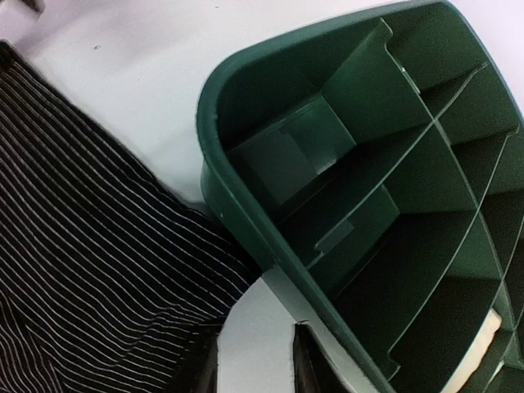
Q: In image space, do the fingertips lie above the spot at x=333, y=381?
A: yes
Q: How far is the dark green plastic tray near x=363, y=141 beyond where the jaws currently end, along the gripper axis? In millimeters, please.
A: 118
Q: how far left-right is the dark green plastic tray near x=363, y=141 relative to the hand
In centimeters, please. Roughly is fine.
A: right 8
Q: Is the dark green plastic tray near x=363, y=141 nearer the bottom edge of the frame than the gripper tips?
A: no
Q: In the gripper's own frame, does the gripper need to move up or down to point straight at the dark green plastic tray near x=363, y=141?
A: up
